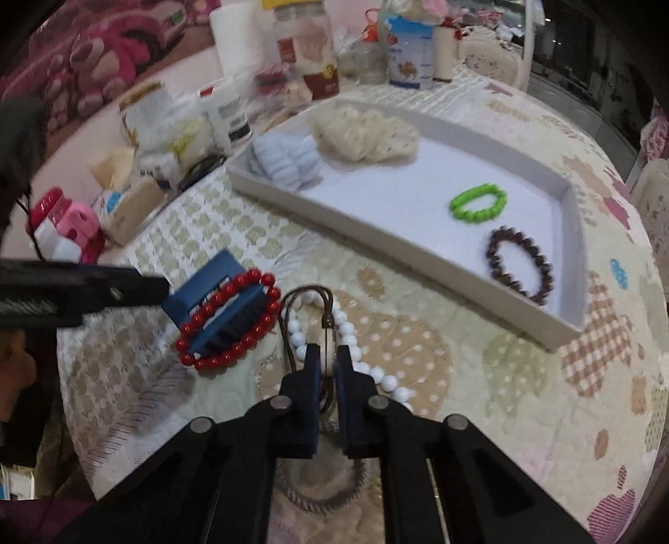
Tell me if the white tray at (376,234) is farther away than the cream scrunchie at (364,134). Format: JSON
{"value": false}
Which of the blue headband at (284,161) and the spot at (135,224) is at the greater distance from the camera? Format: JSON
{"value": "spot at (135,224)"}
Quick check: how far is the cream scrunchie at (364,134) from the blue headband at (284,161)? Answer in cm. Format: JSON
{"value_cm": 8.7}
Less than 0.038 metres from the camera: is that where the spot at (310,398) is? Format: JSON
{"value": false}
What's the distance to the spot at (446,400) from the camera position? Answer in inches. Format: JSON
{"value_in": 5.0}
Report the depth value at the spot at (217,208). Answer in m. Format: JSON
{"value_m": 0.243}
